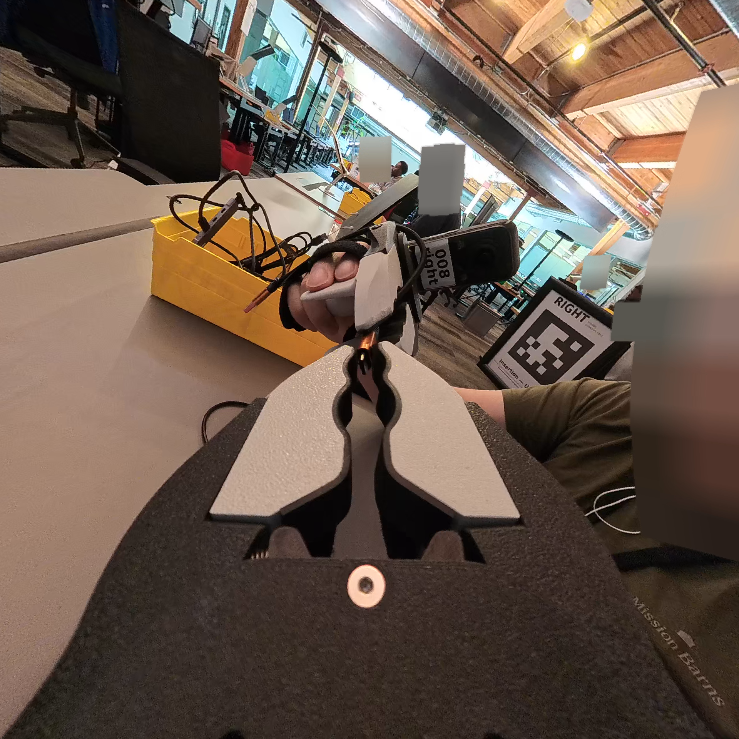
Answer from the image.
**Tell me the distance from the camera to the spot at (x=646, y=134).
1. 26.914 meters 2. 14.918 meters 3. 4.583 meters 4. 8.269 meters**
3

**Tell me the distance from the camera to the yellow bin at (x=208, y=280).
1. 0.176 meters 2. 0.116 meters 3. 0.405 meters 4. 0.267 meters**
3

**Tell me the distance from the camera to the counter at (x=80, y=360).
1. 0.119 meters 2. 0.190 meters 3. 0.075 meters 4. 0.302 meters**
4

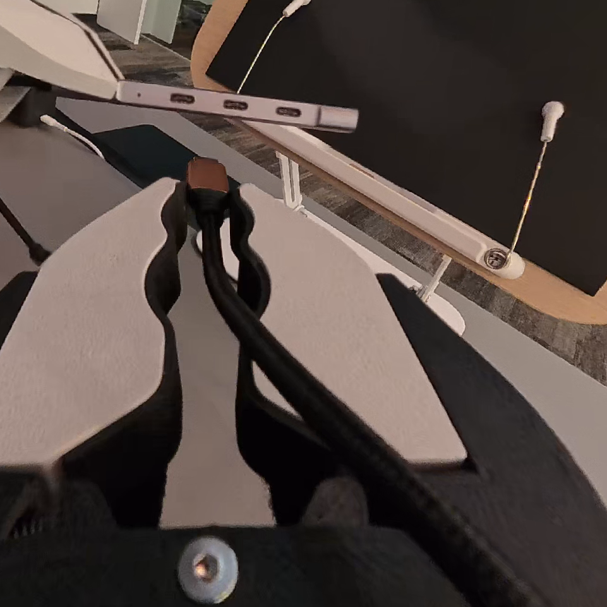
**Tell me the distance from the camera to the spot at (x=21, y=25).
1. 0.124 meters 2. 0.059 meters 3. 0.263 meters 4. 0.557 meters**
1

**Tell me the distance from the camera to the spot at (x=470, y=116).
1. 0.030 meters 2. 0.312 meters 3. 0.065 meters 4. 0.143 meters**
2

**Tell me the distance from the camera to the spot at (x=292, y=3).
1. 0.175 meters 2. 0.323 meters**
2

